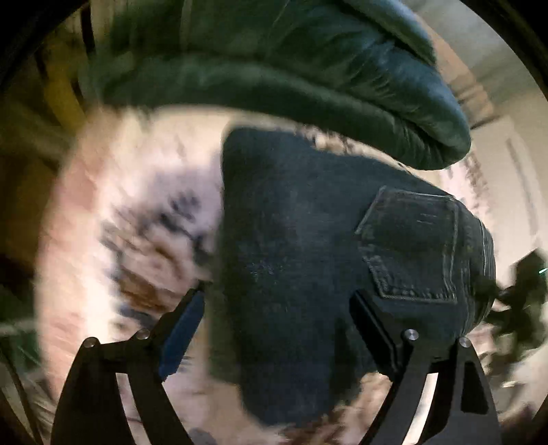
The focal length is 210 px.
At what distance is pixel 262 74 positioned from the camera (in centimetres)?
23.0

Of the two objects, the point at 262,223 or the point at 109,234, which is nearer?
the point at 262,223

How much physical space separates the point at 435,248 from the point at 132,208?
35.8 centimetres

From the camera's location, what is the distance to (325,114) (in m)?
0.28

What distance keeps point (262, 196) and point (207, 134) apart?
0.21 metres

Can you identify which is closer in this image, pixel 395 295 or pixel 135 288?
pixel 395 295

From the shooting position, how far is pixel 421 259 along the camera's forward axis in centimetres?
15.7

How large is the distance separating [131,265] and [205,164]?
16.8cm

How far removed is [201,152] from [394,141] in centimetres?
33.9

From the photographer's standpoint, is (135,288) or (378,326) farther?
(135,288)

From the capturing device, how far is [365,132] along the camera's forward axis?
1.007 feet

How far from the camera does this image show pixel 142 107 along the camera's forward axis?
0.850 feet

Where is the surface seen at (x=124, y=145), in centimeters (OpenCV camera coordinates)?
(-24.1, -13.7, 25.2)

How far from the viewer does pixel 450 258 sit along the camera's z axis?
0.16 metres

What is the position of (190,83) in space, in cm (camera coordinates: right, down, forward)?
(-12.2, -21.2, 22.8)

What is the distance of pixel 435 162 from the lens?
1.271 ft

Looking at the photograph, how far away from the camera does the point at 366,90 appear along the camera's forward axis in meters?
0.25

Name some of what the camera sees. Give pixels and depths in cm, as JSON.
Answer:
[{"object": "back pocket", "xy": [414, 243], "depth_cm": 15.9}, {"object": "white flowered bedspread", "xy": [137, 205], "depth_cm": 23.6}, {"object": "big dark green quilted cushion", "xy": [291, 86], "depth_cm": 24.2}]
